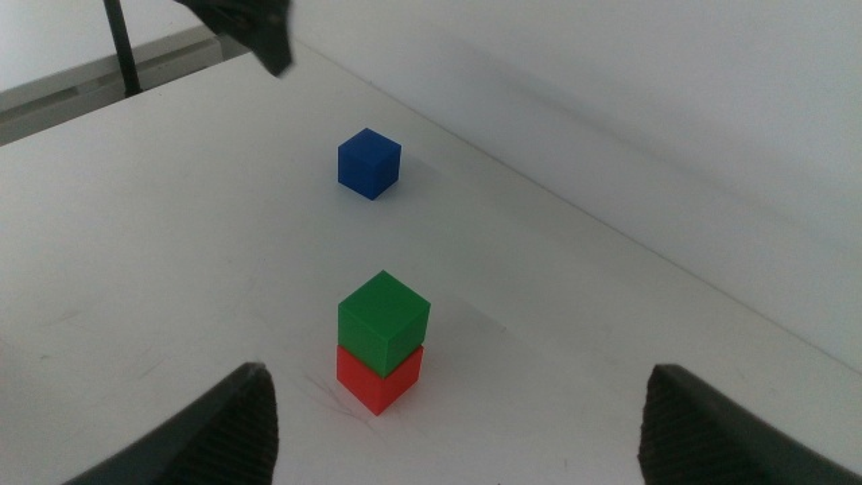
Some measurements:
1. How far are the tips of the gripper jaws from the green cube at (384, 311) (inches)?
13.2
